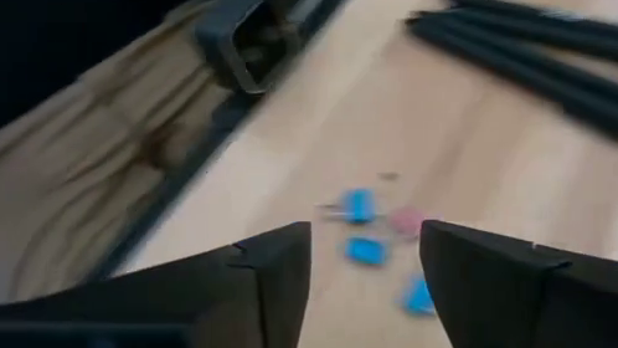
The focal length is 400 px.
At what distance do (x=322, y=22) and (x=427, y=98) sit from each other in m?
0.096

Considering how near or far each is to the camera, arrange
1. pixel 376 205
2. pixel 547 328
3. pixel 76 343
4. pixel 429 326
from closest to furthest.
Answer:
pixel 76 343 < pixel 547 328 < pixel 429 326 < pixel 376 205

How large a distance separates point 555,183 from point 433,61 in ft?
0.310

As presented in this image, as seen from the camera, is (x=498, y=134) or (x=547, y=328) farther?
(x=498, y=134)

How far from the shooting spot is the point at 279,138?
22.4 cm

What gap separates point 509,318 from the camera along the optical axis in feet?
0.226

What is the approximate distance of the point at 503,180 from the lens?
0.181 m

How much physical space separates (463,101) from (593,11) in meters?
0.096

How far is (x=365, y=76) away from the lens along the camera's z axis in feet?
0.762

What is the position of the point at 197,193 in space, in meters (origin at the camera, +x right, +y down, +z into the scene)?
(-0.059, 0.010, 0.218)

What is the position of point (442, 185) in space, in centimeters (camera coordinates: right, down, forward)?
(6.3, 0.6, 18.7)

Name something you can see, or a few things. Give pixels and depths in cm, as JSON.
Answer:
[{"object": "small blue clips", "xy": [360, 206], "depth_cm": 18.9}]

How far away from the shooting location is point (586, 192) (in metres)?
0.169

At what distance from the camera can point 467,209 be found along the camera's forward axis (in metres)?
0.178

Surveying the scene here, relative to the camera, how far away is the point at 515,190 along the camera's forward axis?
0.582ft

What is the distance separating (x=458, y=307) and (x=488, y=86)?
156 millimetres

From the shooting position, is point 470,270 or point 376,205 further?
point 376,205

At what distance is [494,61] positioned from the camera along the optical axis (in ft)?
0.683
